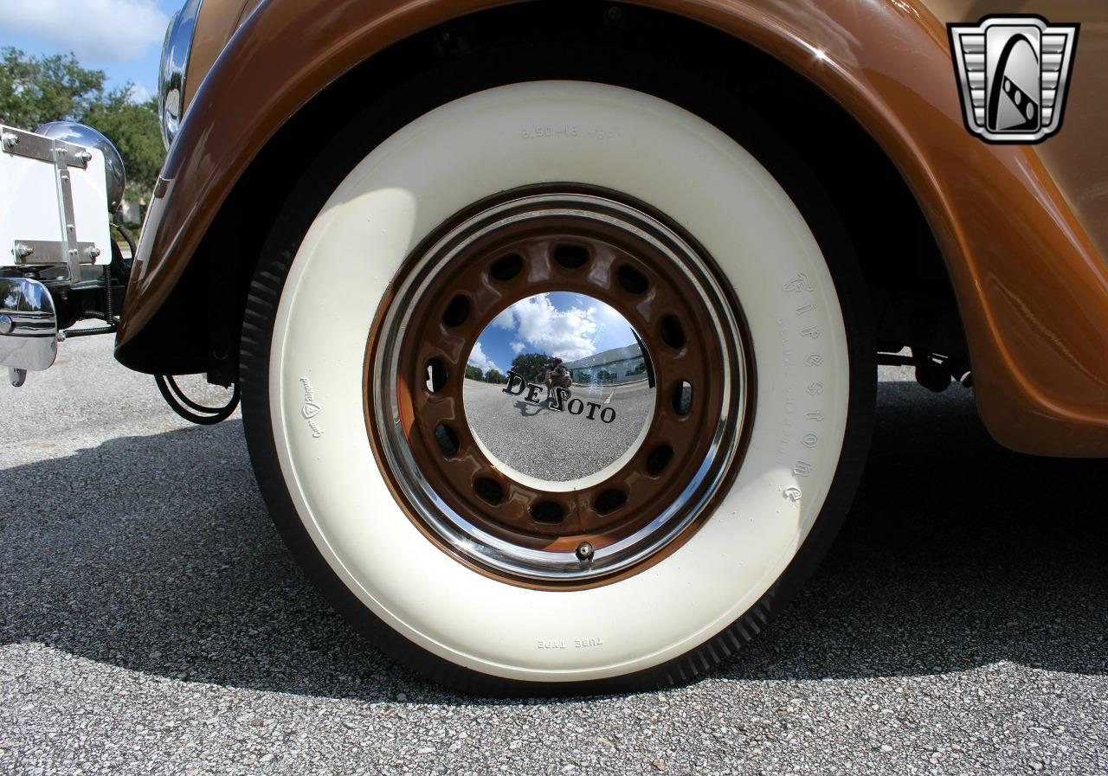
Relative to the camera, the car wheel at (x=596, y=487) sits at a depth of 118.9 cm.
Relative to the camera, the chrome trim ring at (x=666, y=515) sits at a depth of 118.1 cm.
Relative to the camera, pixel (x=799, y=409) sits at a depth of 113.5 cm.
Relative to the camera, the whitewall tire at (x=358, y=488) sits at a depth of 112.9 cm.
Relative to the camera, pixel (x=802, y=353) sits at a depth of 112.6 cm.
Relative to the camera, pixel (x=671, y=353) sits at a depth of 117.4 cm.
